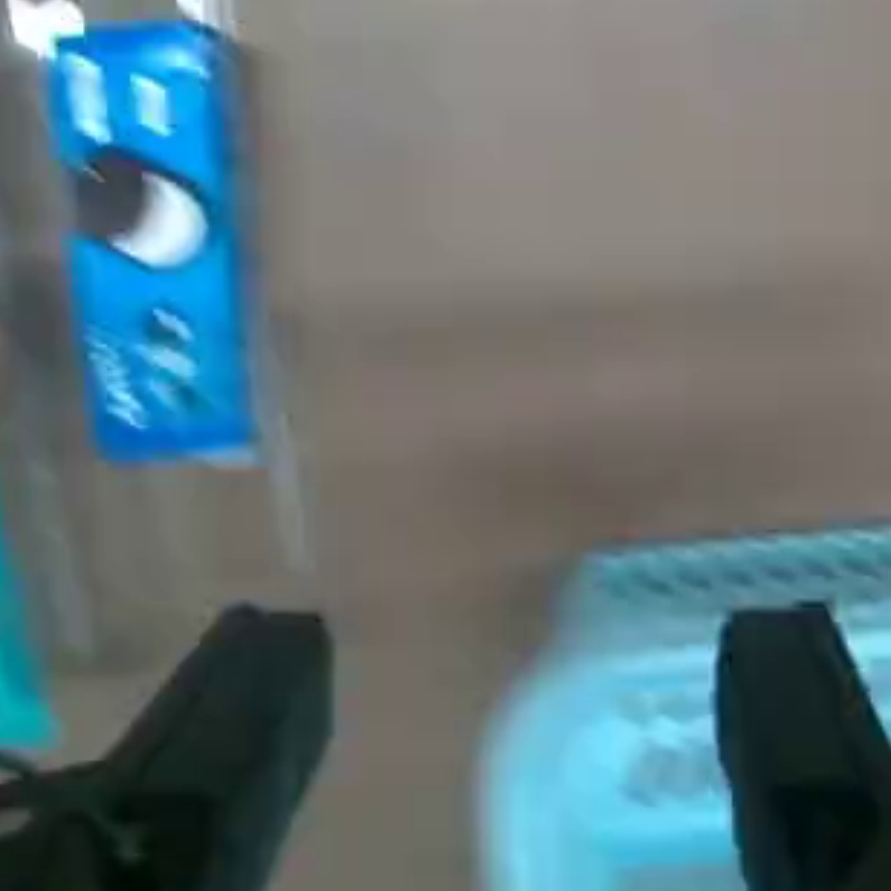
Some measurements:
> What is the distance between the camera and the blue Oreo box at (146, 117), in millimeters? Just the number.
440
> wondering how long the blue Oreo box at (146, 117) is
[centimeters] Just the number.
17.7
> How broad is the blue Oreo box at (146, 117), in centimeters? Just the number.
6.8
